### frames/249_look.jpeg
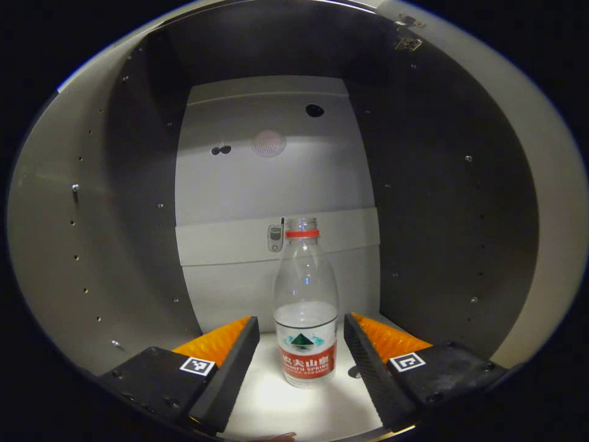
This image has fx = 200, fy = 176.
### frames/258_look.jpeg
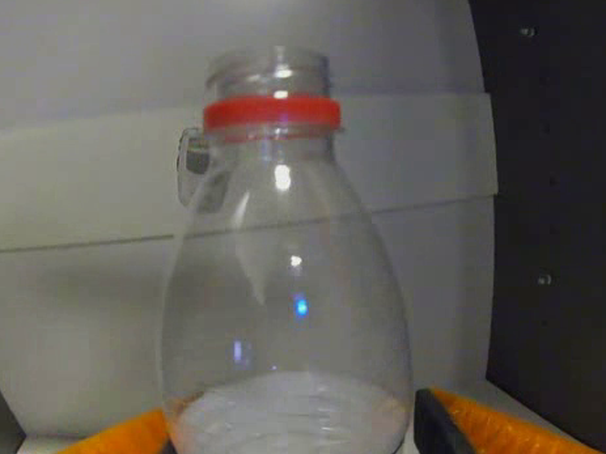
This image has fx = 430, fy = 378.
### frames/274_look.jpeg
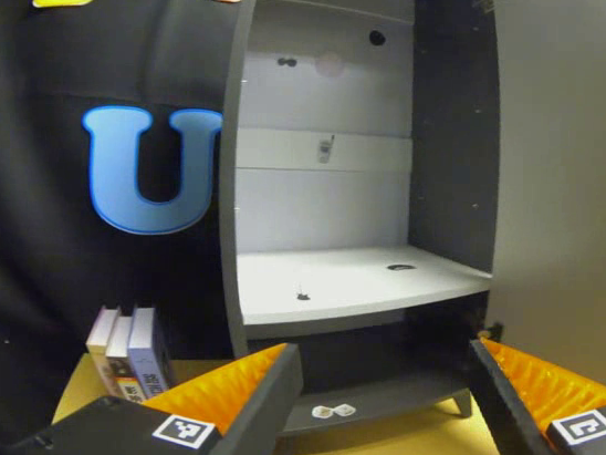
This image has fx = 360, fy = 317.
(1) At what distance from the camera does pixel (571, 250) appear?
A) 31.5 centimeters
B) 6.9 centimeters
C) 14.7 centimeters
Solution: A) 31.5 centimeters
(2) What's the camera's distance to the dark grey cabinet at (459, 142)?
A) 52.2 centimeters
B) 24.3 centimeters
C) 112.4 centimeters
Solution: A) 52.2 centimeters
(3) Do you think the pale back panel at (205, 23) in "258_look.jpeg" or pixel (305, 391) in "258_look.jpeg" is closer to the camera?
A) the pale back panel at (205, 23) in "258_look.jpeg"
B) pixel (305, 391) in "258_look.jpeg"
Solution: B) pixel (305, 391) in "258_look.jpeg"
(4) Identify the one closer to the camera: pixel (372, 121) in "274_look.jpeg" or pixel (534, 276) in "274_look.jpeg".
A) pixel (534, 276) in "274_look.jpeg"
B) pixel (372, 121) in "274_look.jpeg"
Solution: A) pixel (534, 276) in "274_look.jpeg"
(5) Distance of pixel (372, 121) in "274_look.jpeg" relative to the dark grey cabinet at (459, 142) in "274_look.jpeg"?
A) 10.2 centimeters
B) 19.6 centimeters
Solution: B) 19.6 centimeters
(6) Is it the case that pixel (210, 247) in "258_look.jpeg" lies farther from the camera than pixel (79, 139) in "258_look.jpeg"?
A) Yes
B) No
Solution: B) No
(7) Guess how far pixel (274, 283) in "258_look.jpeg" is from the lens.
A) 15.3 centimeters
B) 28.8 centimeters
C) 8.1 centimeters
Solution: C) 8.1 centimeters
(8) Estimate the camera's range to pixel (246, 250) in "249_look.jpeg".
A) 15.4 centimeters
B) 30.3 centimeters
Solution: B) 30.3 centimeters
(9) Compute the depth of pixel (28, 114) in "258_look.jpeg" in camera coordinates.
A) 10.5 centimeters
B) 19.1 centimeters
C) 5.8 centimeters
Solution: B) 19.1 centimeters
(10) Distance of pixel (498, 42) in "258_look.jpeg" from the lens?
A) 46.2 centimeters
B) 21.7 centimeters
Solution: B) 21.7 centimeters
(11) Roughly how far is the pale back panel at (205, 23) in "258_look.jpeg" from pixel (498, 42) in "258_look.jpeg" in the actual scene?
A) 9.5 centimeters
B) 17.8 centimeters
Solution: B) 17.8 centimeters
